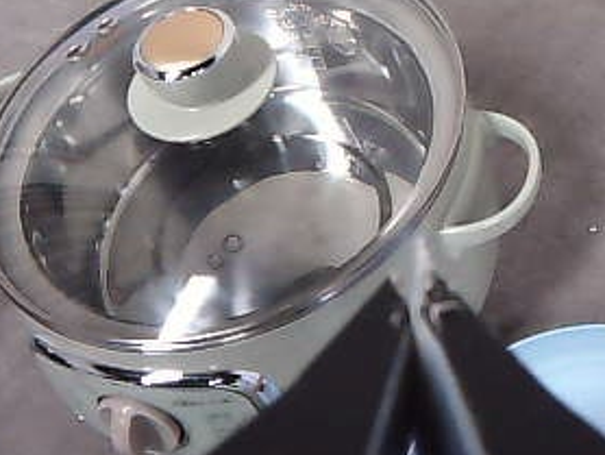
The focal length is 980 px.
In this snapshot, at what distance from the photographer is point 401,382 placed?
0.11 m

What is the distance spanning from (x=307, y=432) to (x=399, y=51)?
0.42 metres

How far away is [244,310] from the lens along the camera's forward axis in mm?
545

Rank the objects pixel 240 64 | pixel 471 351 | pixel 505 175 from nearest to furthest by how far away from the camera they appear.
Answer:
pixel 471 351
pixel 240 64
pixel 505 175

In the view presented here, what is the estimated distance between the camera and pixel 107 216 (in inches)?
22.18

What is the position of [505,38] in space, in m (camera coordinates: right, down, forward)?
(0.136, -0.127, 0.641)

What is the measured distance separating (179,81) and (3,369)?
253 millimetres

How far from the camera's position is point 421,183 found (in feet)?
1.41

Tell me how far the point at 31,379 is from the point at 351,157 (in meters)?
0.22

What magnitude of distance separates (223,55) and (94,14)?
5.28 inches

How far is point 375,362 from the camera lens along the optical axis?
10.4cm

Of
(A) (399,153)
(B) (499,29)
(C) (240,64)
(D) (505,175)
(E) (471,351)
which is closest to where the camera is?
(E) (471,351)

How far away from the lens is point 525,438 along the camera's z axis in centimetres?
8.8

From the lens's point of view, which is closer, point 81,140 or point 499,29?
point 81,140

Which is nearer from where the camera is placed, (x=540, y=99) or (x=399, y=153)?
(x=399, y=153)

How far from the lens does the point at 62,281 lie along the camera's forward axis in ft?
1.60

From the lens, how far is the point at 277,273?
560 mm

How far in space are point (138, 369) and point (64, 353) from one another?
0.04 meters

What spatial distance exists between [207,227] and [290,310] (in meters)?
0.20

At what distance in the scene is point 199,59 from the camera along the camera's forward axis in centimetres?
42.4

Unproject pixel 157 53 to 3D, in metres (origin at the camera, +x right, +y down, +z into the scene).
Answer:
(-0.063, -0.076, 0.431)

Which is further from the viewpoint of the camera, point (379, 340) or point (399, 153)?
point (399, 153)

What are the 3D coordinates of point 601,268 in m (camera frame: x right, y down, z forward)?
(0.163, 0.023, 0.528)
